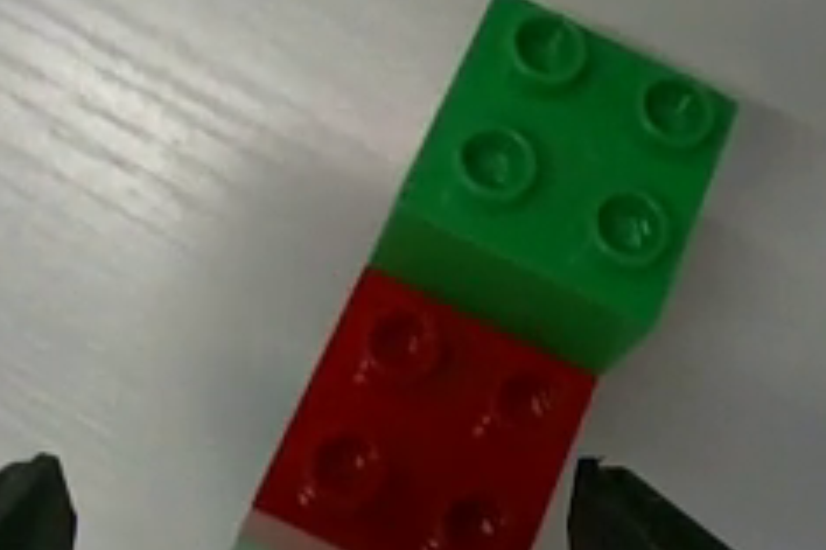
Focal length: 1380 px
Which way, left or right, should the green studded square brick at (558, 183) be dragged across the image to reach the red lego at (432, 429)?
left
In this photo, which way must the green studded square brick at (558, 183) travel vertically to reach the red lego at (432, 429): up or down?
down
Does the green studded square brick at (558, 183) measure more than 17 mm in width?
yes
